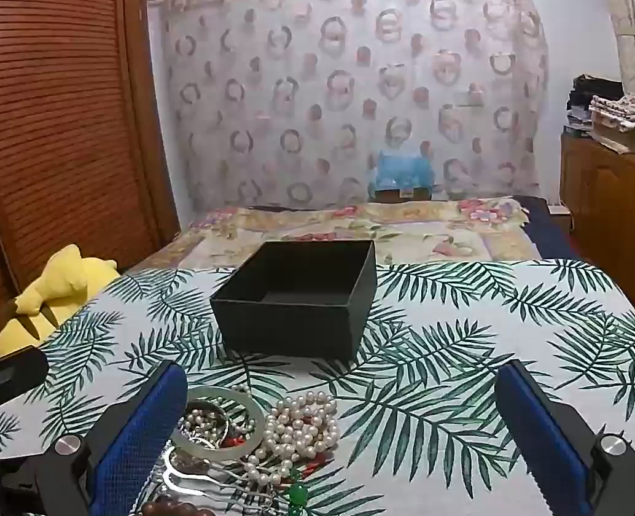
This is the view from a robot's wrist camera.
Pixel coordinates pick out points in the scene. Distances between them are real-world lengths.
Determine the distance from the spot at pixel (376,114) to the spot at pixel (510,79). Use a full sentence. Answer: The distance of the spot at pixel (376,114) from the spot at pixel (510,79) is about 0.82 m.
camera to the spot at pixel (164,134) distance pls
Use a full sentence. Answer: The camera is separated from the spot at pixel (164,134) by 2.32 m.
How far away does the spot at pixel (192,203) sit from the point where this was shot? Use a full sentence. Answer: Looking through the camera, the spot at pixel (192,203) is about 2.49 m away.
Check whether the spot at pixel (45,144) lies at a greater depth than the spot at pixel (510,79). Answer: no
Report the point-to-point distance between the spot at pixel (192,203) and the spot at pixel (164,134). Use a full sentence. Answer: As the crow flies, the spot at pixel (192,203) to the spot at pixel (164,134) is 0.52 m.
What is the depth value of the spot at pixel (390,384)? Use a full sentence. Answer: The picture puts the spot at pixel (390,384) at a depth of 0.28 m.
